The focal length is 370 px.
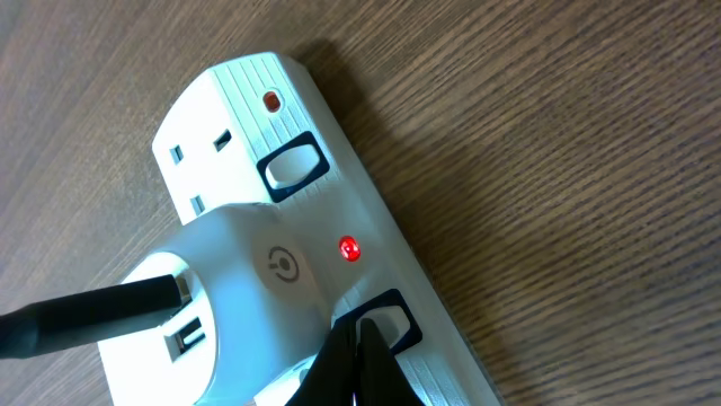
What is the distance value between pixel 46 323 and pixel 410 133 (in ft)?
0.32

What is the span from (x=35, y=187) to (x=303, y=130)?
25.3 centimetres

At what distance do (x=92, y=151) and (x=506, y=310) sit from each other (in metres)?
0.24

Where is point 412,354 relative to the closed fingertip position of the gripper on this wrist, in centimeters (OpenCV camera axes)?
(1.5, 0.5, 0.1)

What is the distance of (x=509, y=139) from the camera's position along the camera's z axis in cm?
10.2

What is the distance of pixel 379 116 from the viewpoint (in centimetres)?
12.2

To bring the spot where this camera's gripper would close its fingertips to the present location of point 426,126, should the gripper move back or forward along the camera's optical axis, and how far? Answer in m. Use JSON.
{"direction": "forward", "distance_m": 0.019}

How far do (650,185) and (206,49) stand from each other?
0.561 ft

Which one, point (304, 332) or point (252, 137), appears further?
point (252, 137)

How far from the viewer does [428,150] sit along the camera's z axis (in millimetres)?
114

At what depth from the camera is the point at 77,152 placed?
0.23m

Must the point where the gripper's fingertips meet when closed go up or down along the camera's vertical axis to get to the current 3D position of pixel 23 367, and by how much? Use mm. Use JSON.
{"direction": "down", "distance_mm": 88}

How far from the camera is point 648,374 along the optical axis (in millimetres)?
87

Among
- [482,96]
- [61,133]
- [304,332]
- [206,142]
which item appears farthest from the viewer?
[61,133]

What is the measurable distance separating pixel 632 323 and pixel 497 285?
0.105 ft

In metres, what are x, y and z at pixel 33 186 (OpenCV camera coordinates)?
(-0.230, -0.011, 0.257)

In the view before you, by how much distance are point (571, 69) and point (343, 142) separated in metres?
0.07

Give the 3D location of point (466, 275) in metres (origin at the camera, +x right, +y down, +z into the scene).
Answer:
(0.033, 0.022, 0.109)

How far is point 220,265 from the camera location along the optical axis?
0.08 m

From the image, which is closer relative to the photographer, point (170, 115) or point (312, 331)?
point (312, 331)

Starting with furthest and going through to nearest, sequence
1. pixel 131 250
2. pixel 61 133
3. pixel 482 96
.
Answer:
pixel 61 133
pixel 131 250
pixel 482 96

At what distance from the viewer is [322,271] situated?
10.2cm

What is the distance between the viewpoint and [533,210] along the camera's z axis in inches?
3.91

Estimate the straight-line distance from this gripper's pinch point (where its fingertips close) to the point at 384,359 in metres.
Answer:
0.03

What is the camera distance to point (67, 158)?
232 mm

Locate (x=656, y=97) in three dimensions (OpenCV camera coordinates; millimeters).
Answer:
(71, -25, 86)

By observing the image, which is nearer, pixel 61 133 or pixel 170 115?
pixel 170 115
